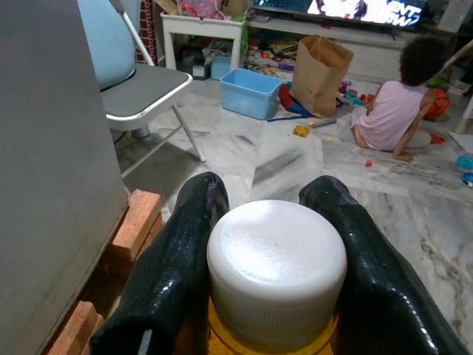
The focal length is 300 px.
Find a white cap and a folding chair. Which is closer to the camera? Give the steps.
White cap: pixel (276, 262), depth ≈ 6.0 cm
Folding chair: pixel (145, 89), depth ≈ 96.7 cm
Comparison: 6.0 < 96.7
Closer to the camera: white cap
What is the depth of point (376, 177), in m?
1.364
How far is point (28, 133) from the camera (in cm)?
46.1
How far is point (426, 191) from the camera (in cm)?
131.8
